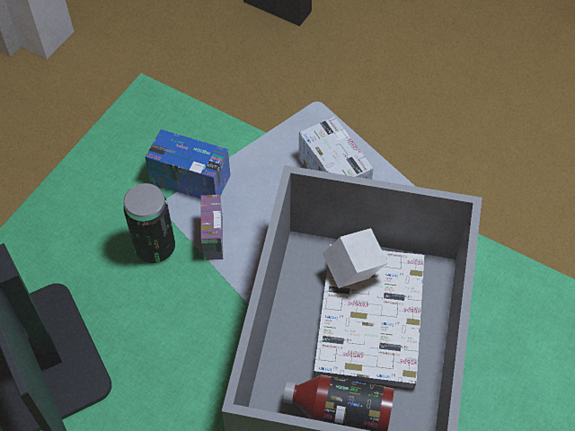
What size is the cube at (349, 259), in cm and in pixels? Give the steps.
Actual span ≈ 8.5 cm
Endpoints: (329, 270), (378, 245)
Span in the image = √((378 − 329)² + (270 − 245)²) = 55 px
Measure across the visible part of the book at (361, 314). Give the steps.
Actual span ≈ 15.2 cm
Endpoints: (321, 310), (419, 322)
Span in the image = √((419 − 321)² + (322 − 310)²) = 99 px
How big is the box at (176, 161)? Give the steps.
Actual span ≈ 14.4 cm
Endpoints: (147, 153), (228, 178)
Span in the image = √((228 − 147)² + (178 − 153)²) = 85 px
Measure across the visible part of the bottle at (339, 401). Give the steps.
Actual span ≈ 15.3 cm
Endpoints: (285, 391), (390, 411)
Span in the image = √((390 − 285)² + (411 − 391)²) = 107 px
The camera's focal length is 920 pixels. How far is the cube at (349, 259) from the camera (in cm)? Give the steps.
Depth = focal length × actual span / span in the image = 920 × 8.5 / 55 = 142.2 cm
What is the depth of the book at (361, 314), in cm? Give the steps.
Depth = focal length × actual span / span in the image = 920 × 15.2 / 99 = 141.3 cm
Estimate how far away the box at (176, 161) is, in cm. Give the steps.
Depth = focal length × actual span / span in the image = 920 × 14.4 / 85 = 155.9 cm
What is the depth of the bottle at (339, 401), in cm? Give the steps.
Depth = focal length × actual span / span in the image = 920 × 15.3 / 107 = 131.6 cm
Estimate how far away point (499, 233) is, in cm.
243.5
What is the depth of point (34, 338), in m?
1.306
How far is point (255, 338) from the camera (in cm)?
130.9
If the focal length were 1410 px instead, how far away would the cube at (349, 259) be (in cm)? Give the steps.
Depth = focal length × actual span / span in the image = 1410 × 8.5 / 55 = 217.9 cm
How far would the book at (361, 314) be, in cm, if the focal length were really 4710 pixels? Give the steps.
Depth = focal length × actual span / span in the image = 4710 × 15.2 / 99 = 723.2 cm
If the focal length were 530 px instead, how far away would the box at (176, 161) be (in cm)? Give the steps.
Depth = focal length × actual span / span in the image = 530 × 14.4 / 85 = 89.8 cm
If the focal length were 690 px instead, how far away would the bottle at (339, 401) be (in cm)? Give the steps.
Depth = focal length × actual span / span in the image = 690 × 15.3 / 107 = 98.7 cm
